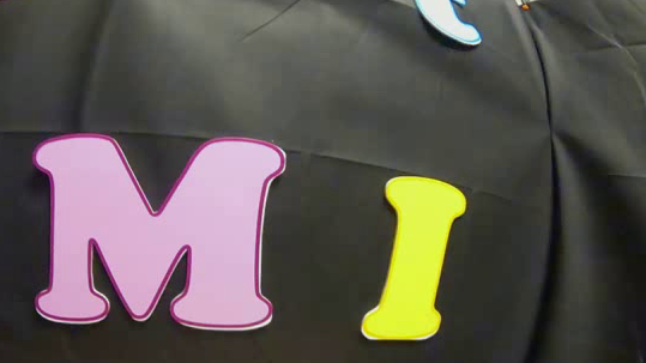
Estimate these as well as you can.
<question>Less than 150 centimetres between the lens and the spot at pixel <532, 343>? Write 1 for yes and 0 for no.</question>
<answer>1</answer>
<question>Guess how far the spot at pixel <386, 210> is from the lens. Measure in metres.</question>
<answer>0.626 metres, roughly.</answer>
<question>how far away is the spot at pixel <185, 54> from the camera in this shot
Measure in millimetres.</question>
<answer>Its depth is about 561 millimetres.</answer>
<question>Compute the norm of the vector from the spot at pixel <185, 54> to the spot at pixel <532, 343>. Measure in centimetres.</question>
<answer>The distance is about 95.0 centimetres.</answer>
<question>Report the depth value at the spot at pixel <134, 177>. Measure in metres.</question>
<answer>Depth: 0.508 metres.</answer>
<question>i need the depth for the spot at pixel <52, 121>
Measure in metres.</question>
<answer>I'd estimate 0.481 metres.</answer>
